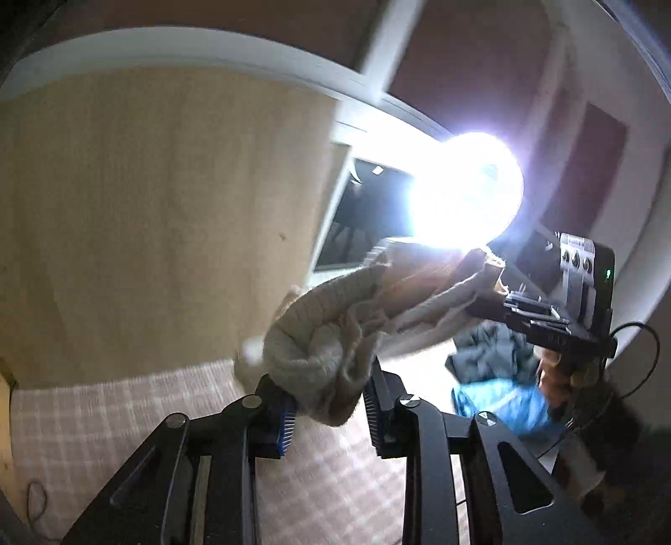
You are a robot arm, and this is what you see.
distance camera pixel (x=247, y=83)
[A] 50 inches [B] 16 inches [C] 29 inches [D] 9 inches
D

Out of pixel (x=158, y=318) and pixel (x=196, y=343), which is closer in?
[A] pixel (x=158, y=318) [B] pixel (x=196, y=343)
A

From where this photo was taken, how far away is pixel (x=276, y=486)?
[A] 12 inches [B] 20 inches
A

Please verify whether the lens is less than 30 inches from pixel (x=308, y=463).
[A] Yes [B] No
A

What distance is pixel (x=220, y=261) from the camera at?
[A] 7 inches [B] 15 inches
B

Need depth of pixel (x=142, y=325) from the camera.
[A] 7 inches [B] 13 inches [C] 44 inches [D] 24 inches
B

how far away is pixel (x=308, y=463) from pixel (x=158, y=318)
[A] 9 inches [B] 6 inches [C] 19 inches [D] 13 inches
D

